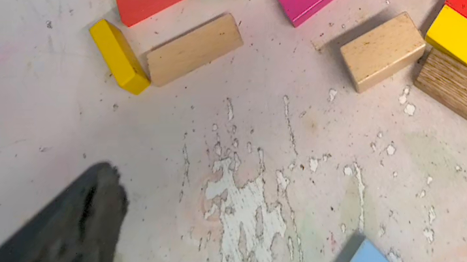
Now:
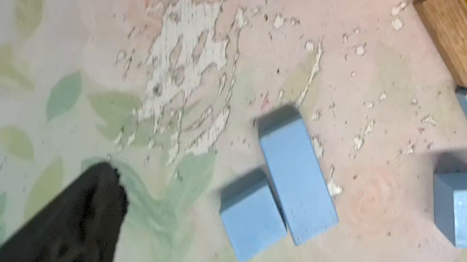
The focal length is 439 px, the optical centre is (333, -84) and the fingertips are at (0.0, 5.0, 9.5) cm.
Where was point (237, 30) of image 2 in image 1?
[283, 192]
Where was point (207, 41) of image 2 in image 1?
[263, 216]
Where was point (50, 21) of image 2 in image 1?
out of view
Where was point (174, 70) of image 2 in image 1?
[246, 258]
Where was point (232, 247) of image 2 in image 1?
out of view
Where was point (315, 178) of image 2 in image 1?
out of view
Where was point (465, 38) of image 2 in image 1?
[466, 87]
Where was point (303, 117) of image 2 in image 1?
[370, 239]
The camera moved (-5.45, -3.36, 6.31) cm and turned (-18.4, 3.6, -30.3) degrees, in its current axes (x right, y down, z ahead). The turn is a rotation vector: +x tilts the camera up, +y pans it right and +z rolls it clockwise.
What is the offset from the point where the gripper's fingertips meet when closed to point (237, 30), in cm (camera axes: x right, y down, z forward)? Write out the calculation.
Same point in image 1: (283, 192)
Lens distortion: small, but non-square pixels can throw off triangulation
Depth by eye ≈ 27.7 cm
Right of the camera ≈ -6.0 cm
Down from the camera ≈ 6.8 cm
Offset = (right, down, depth) − fingertips = (-6.0, 6.8, 27.7) − (0.0, 5.0, 9.5) = (-6.0, 1.8, 18.2) cm
Is that point where the fingertips would close? no
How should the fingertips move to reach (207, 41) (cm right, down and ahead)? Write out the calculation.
Same point in image 1: (263, 216)
Lens distortion: small, but non-square pixels can throw off triangulation
Depth by eye ≈ 27.3 cm
Right of the camera ≈ -7.8 cm
Down from the camera ≈ 7.3 cm
Offset = (right, down, depth) − fingertips = (-7.8, 7.3, 27.3) − (0.0, 5.0, 9.5) = (-7.8, 2.3, 17.8) cm
Is that point where the fingertips would close? no
